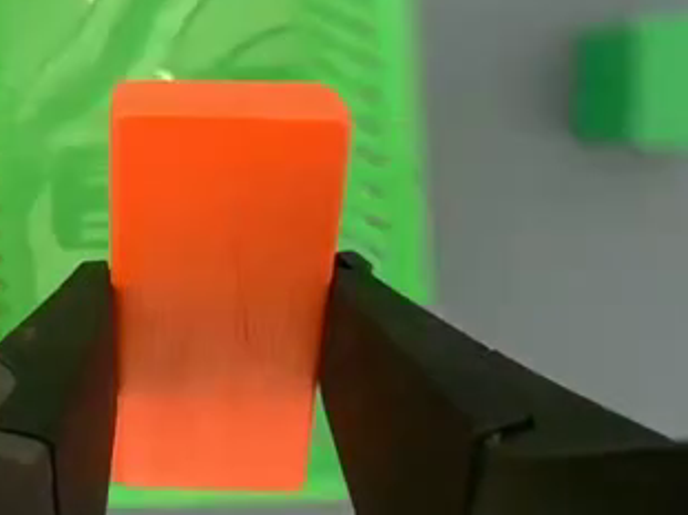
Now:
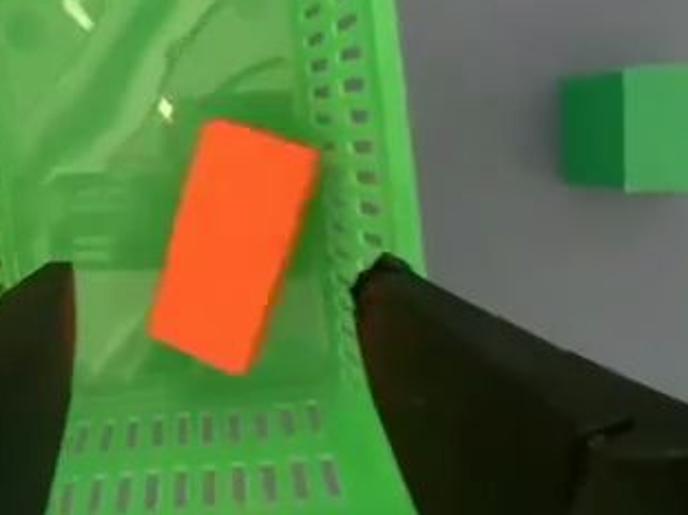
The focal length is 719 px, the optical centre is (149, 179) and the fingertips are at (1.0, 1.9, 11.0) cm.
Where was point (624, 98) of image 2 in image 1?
[644, 53]
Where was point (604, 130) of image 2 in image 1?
[621, 85]
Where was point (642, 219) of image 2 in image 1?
[655, 176]
